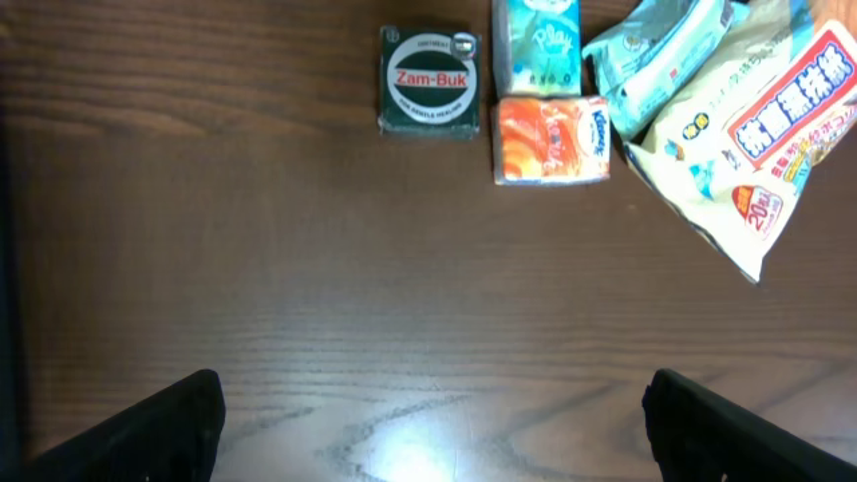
Question: how far to the green Zam-Buk tin near (430, 59) from the fingertips
Roughly is fine. Reply in plain English.
Answer: Measured from the fingertips, the green Zam-Buk tin near (430, 59) is 9 inches away.

